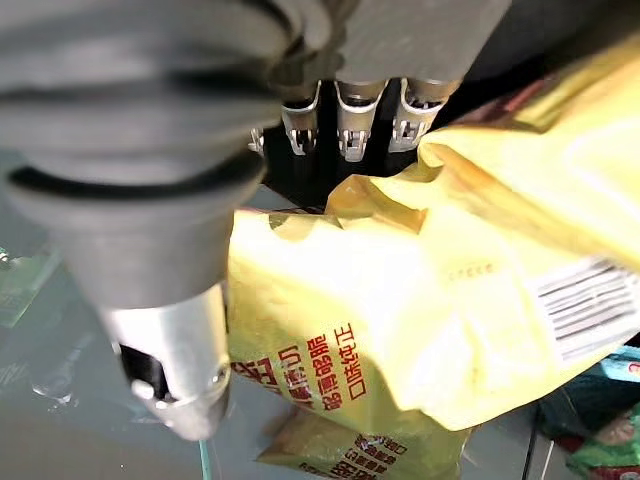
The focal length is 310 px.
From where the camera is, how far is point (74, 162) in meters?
0.046

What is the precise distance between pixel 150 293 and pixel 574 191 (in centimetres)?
11.7

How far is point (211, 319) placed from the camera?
0.071 m

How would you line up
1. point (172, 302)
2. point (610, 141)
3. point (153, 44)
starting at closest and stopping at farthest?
1. point (153, 44)
2. point (172, 302)
3. point (610, 141)

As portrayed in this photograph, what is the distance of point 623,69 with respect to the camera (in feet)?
0.287

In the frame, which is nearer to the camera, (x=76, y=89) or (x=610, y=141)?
(x=76, y=89)

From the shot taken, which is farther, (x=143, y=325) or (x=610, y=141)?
(x=610, y=141)

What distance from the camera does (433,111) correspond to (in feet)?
0.360

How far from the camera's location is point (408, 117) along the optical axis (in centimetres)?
11.4

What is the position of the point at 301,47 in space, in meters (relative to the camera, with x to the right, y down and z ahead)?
(-0.001, -0.043, 0.066)

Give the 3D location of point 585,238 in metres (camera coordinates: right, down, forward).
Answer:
(0.086, -0.005, 0.097)

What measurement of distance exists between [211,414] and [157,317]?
36mm

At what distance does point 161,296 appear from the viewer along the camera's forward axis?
2.42 inches

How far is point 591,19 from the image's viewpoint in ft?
0.405

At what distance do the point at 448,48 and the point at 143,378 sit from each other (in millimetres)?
106

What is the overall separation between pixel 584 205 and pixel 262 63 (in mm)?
100

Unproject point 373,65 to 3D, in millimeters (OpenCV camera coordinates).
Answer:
(17, -47, 79)

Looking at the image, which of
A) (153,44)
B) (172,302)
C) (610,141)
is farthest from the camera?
(610,141)

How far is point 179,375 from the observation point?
0.072 meters

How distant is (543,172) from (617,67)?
3.5 cm

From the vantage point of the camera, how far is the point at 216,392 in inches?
3.21

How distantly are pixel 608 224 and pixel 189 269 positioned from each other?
0.384ft
